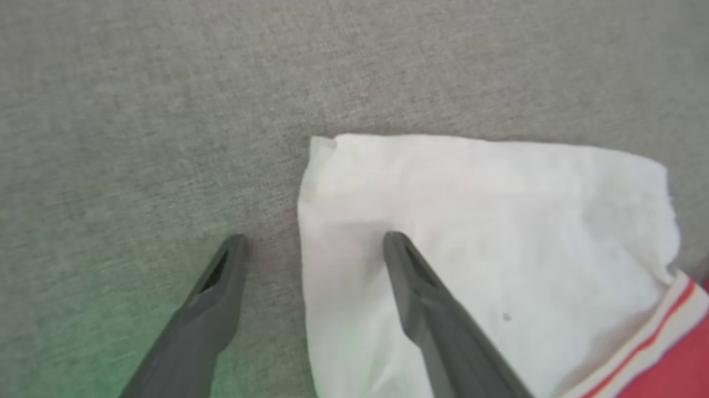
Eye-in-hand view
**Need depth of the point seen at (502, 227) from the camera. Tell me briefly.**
That's 128mm.

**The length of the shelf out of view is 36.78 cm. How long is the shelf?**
36.78 cm

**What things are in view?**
Two dark gripper fingers, a white cloth, and a red piece with white and red striped trim, on a grey surface.

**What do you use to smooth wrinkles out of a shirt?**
An iron

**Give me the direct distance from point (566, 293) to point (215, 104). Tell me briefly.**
I'd say 139mm.

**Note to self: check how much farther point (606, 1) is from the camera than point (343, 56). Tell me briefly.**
It's 50mm deeper.

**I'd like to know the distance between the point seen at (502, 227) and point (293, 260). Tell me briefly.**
roughly 76mm

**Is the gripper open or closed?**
Open

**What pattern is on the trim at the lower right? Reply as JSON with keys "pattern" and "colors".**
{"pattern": "striped", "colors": ["white", "red"]}

